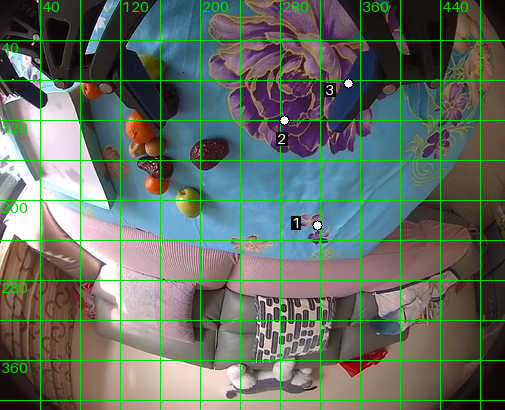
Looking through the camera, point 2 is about 0.186 m away.
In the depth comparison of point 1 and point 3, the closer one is point 3.
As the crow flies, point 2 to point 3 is 0.112 m.
